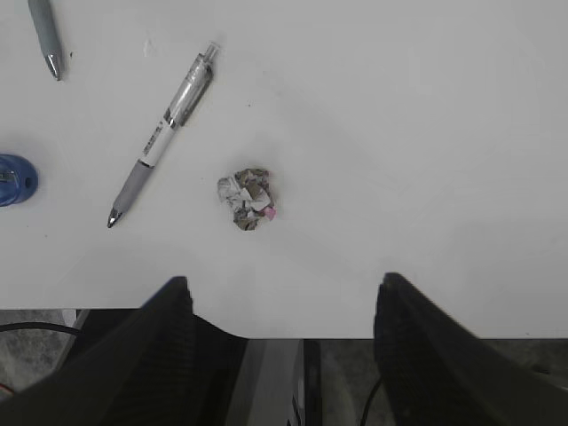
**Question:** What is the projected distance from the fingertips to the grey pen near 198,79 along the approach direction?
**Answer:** 20.2 cm

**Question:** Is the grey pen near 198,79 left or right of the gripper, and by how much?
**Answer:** 5.2 cm to the left

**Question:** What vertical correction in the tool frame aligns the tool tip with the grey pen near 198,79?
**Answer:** 2.3 cm up

